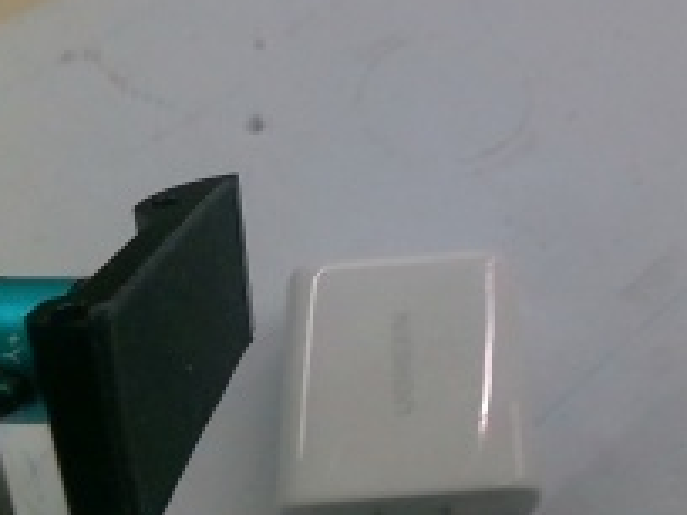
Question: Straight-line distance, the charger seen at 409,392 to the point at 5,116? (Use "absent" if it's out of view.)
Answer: 6.2 inches.

